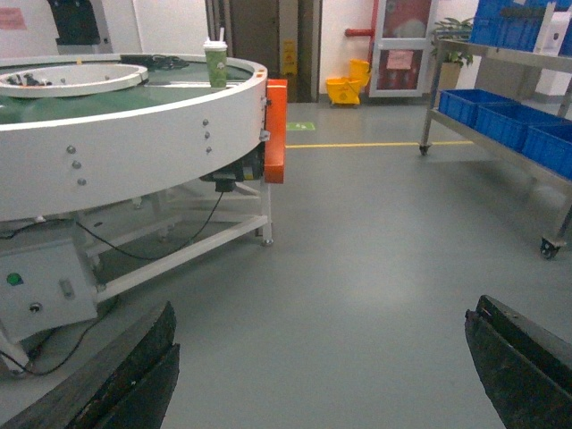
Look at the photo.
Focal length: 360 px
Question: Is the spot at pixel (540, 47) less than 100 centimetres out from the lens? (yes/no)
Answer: no

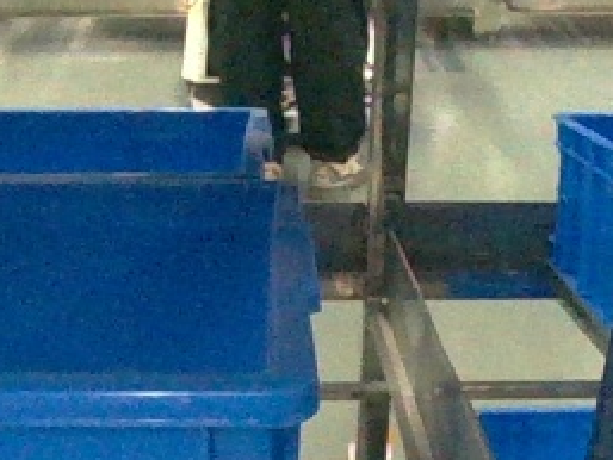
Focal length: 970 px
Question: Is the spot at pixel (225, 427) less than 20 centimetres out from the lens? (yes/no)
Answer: no

